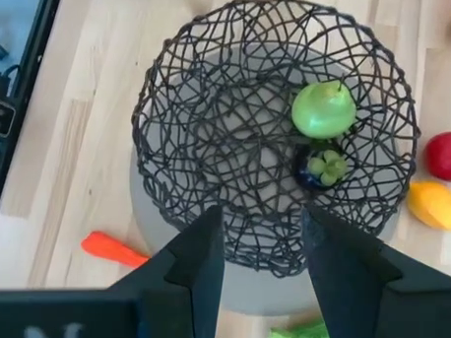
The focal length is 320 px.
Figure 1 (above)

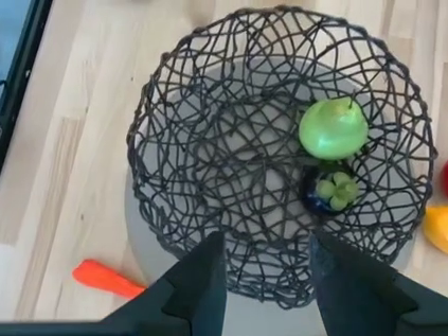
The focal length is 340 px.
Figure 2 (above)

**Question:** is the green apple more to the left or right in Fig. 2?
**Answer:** right

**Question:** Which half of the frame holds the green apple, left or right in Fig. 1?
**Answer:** right

